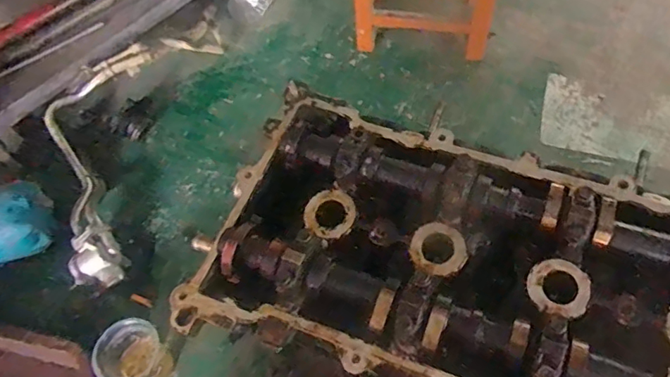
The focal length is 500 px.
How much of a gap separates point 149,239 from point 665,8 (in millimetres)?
1315

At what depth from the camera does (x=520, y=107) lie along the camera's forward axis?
3.440 ft

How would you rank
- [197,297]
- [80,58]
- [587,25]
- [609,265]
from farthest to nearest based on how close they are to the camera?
[587,25] > [80,58] > [197,297] > [609,265]

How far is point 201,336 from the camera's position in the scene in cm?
84.6

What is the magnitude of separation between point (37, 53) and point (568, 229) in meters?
1.060

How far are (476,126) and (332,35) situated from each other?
0.419 m

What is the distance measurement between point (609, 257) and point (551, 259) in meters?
0.039

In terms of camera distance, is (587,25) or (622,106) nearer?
(622,106)

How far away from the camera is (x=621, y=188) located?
1.163 feet

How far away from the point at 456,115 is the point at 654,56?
0.531m

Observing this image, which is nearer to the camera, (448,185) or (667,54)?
(448,185)

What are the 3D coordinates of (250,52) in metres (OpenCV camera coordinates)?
(-0.190, -0.321, 1.192)

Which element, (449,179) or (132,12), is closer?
(449,179)

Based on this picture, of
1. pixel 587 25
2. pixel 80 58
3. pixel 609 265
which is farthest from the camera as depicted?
pixel 587 25

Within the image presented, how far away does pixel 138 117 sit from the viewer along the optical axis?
3.595 ft

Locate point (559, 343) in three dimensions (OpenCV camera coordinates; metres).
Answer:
(0.136, 0.093, 0.292)

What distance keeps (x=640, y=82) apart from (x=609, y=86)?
0.073m

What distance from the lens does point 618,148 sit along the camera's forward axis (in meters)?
1.000

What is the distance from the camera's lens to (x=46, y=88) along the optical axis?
102.1cm

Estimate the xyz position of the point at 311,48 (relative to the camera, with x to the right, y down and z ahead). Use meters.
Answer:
(-0.050, -0.335, 1.200)

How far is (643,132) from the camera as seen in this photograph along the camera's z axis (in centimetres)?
101.5

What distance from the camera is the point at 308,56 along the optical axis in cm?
119.2

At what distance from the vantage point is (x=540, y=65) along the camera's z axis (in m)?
1.121
